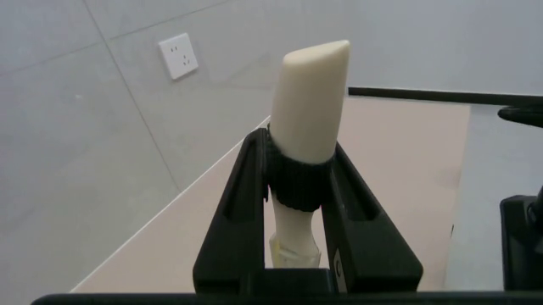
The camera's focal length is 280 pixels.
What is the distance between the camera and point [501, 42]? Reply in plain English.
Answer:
The depth is 70.9 inches.
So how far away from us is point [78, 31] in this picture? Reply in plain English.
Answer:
Maybe 18.3 inches.
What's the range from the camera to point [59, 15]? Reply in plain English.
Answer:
Approximately 17.3 inches.
